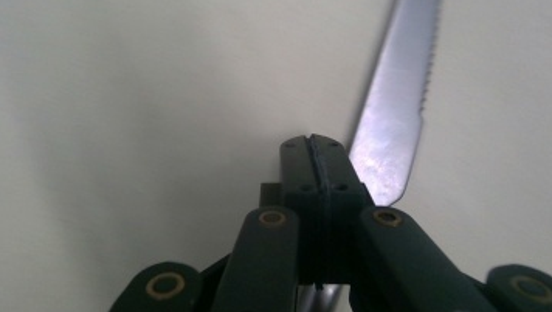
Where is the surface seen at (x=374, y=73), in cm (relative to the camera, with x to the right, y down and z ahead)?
(3.9, -3.3, 13.3)

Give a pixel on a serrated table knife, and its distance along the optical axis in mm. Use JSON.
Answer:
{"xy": [400, 106], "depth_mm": 133}

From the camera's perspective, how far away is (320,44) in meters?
0.132

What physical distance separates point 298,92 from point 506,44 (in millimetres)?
85

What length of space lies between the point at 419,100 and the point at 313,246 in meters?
0.083

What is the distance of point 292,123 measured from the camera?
0.133m

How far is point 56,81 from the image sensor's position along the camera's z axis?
13.4 cm

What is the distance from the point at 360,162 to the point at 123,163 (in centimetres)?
9.1

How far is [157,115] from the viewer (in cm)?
13.3

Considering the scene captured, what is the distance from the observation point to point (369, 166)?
0.383ft

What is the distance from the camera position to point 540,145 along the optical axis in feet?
0.429

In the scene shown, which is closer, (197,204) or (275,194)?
(275,194)

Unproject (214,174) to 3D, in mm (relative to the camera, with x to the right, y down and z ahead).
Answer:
(-24, 7, 133)

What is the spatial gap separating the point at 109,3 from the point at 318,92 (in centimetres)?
9.1

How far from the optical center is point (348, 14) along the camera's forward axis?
0.132 m

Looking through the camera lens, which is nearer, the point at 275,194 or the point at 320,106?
the point at 275,194

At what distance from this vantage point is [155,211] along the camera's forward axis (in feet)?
0.436
